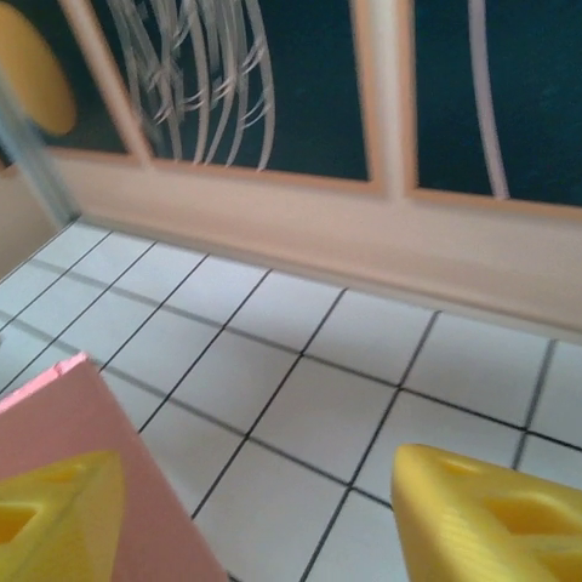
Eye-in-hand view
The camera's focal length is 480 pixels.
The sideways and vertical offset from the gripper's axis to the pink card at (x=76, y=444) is 0.06 m left and 0.04 m down.
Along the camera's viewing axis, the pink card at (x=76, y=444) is 0.16 m out.
